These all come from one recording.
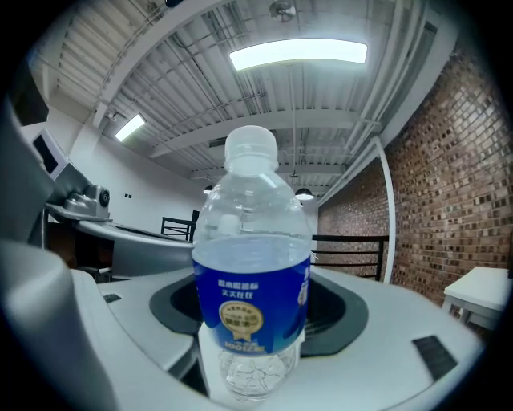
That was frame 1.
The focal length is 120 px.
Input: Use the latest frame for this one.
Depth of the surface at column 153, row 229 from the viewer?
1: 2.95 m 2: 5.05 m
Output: 1: 2.95 m
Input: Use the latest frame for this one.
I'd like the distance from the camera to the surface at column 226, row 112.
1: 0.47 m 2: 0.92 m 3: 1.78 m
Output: 3: 1.78 m
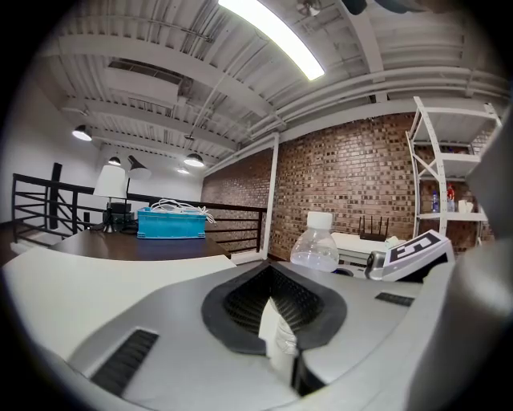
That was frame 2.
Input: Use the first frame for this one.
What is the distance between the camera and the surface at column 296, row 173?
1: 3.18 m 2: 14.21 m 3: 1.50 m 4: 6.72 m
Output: 1: 3.18 m
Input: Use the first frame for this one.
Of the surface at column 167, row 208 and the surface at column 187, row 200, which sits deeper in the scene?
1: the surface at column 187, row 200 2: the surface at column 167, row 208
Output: 1: the surface at column 187, row 200
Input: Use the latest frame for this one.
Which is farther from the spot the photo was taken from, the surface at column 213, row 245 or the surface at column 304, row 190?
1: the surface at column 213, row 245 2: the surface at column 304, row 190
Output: 2: the surface at column 304, row 190
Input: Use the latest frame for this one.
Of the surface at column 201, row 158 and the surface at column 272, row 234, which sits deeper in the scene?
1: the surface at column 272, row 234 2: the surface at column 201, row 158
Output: 2: the surface at column 201, row 158
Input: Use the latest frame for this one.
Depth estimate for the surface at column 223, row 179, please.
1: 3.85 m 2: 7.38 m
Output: 1: 3.85 m
